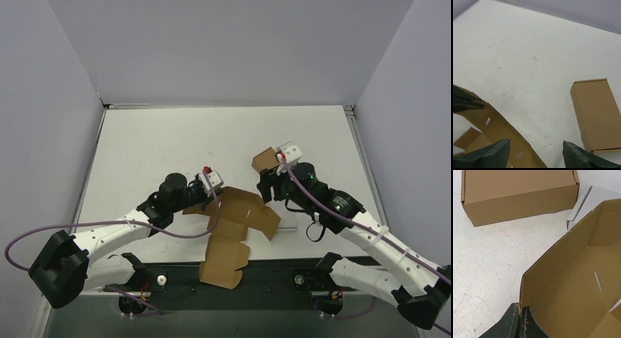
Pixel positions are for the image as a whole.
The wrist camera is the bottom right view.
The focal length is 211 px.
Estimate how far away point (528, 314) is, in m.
0.121
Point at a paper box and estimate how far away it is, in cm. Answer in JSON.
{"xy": [588, 278], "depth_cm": 22.5}
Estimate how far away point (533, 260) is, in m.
0.327
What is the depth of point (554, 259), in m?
0.148
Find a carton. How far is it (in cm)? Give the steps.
Location: (519, 187)
Endpoints: (461, 196), (577, 175)
Size in pixels = √((577 − 461)² + (196 − 175)²) = 118 px
Physical size ≈ 18.0 cm
Distance = focal length × physical size ÷ size in pixels = 211 × 18.0 ÷ 118 = 32.2 cm
